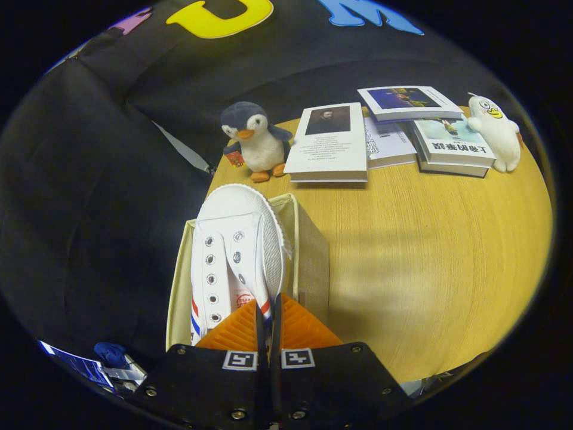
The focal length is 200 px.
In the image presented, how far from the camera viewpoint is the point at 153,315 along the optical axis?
0.607 metres

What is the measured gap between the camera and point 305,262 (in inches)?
8.14

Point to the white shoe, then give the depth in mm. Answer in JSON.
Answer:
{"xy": [233, 251], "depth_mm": 141}

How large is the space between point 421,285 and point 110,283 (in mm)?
951

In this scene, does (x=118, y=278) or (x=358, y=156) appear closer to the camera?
(x=358, y=156)

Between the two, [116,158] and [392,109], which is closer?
[392,109]

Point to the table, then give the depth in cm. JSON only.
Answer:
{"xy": [418, 269], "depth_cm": 26.7}

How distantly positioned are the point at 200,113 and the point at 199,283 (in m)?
0.823

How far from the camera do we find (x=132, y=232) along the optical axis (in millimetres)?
617

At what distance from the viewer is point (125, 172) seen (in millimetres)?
587

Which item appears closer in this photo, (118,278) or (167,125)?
(118,278)

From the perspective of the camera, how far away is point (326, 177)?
0.373 metres

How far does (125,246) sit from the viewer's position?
0.580m

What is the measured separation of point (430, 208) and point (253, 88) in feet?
2.225

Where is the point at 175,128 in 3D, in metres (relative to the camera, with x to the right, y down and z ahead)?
(-0.522, -0.488, 0.747)

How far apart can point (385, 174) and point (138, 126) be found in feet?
3.177

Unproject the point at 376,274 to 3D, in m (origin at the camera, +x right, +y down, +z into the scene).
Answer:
(0.157, 0.114, 0.299)

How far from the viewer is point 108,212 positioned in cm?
52.7

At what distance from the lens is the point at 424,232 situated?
288mm

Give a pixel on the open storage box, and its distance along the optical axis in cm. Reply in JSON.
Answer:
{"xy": [307, 251], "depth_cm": 22.1}
